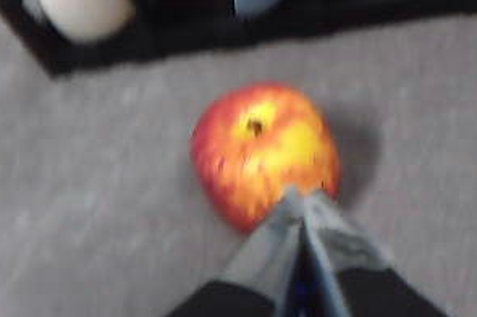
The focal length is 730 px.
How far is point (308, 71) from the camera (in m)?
0.457
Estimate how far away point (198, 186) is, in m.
0.417
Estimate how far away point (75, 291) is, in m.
0.391
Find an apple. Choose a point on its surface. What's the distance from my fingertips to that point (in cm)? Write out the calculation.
Where the fingertips would meet: pixel (303, 212), depth: about 13.4 cm
Apple: pixel (265, 154), depth: about 33.1 cm
Forward = object depth - fingertip depth = 33.1 - 13.4 = 19.7 cm
Right of the fingertips: about -1.7 cm
Down from the fingertips: about 1.2 cm
Total distance = sqrt(forward^2 + right^2 + down^2) = sqrt(19.7^2 + (-1.7)^2 + 1.2^2) = 19.8 cm
